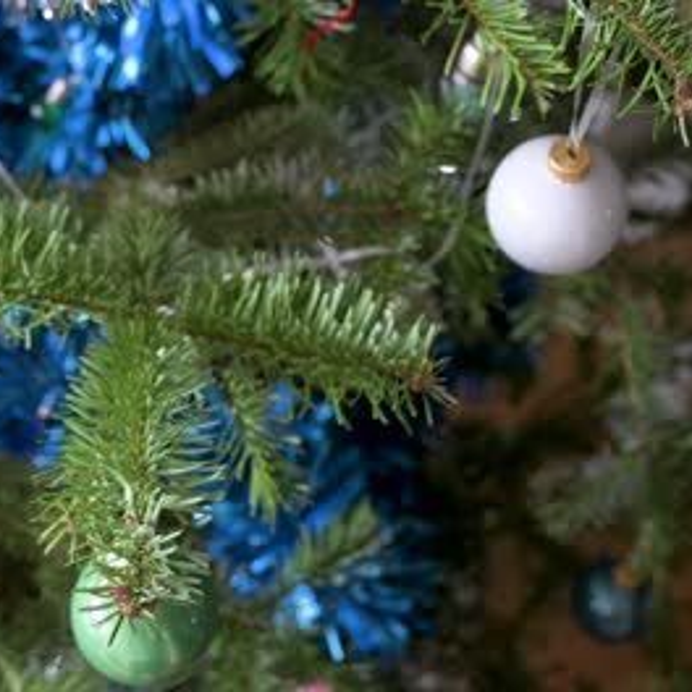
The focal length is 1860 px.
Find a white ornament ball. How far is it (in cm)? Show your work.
Pixel: (557, 205)
Edge pixels: (486, 208), (625, 203)
Size in the image = sqrt((625 - 486)^2 + (208 - 203)^2) = 139 px
True size: about 5.8 cm
Distance from the camera = focal length * true size / size in the image = 1860 * 5.8 / 139 = 77.6 cm
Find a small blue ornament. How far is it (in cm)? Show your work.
Pixel: (609, 604)
Edge pixels: (580, 575), (638, 633)
Size in the image = sqrt((638 - 580)^2 + (633 - 575)^2) = 82 px
True size: about 5.5 cm
Distance from the camera = focal length * true size / size in the image = 1860 * 5.5 / 82 = 124.8 cm
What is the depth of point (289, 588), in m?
0.901
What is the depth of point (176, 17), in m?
0.841
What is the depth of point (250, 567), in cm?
94.6
